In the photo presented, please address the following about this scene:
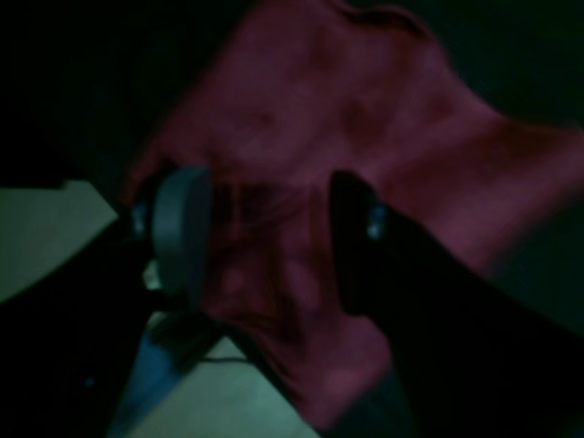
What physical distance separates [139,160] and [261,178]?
93 millimetres

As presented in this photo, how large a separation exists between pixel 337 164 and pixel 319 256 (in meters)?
0.05

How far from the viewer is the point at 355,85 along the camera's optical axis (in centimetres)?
18.9

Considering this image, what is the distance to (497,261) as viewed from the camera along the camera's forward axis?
195 mm

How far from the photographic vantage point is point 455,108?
0.19 m

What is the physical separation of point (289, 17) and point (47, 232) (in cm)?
132.6

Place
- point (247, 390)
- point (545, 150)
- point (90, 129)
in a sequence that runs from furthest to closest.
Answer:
point (247, 390) > point (90, 129) > point (545, 150)

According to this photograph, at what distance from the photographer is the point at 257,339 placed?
21.0 cm

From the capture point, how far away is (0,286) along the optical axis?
124.8cm

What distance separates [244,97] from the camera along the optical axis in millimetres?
199

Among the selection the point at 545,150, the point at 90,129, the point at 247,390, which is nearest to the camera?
the point at 545,150

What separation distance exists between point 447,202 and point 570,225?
0.220 feet

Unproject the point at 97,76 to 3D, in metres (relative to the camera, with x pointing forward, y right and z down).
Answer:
(0.245, -0.150, -0.110)

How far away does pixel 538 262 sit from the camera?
192 mm

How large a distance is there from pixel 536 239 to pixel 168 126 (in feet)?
0.74

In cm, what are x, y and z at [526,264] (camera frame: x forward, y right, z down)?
(19.4, 12.9, 2.5)

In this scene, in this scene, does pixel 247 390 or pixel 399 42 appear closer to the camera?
pixel 399 42

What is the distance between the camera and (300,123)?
0.19 meters

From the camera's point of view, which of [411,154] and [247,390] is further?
[247,390]

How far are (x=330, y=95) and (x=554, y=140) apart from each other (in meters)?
0.12

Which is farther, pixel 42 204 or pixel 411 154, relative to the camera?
pixel 42 204

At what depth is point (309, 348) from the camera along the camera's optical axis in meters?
0.20

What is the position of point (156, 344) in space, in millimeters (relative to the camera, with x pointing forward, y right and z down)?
(272, -114, 105)
